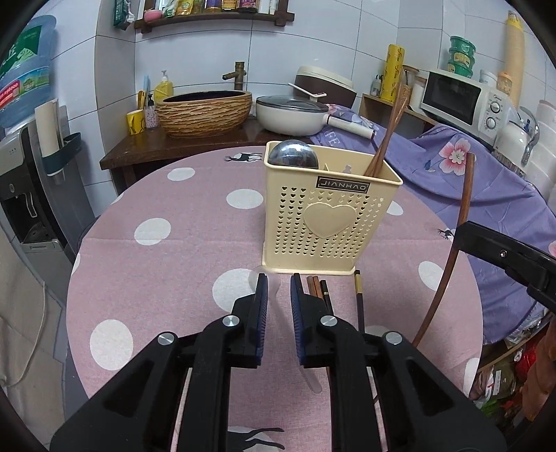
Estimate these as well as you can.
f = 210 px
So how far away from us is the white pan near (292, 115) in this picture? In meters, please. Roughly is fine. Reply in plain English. The estimated depth of the white pan near (292, 115) from the camera is 0.66 meters.
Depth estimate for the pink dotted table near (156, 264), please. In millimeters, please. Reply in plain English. The z-distance from the camera to the pink dotted table near (156, 264) is 269 millimeters.
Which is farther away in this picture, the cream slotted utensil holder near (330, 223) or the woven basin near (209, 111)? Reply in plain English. When the cream slotted utensil holder near (330, 223) and the woven basin near (209, 111) are compared by camera distance, the farther is the woven basin.
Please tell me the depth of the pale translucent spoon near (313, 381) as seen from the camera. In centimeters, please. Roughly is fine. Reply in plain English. Looking through the camera, the pale translucent spoon near (313, 381) is about 18 centimeters away.
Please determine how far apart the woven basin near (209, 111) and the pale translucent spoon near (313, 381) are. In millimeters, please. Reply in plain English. The direct distance between the woven basin near (209, 111) and the pale translucent spoon near (313, 381) works out to 720 millimeters.
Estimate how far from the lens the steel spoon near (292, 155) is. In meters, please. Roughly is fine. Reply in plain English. From the lens, the steel spoon near (292, 155) is about 0.19 meters away.
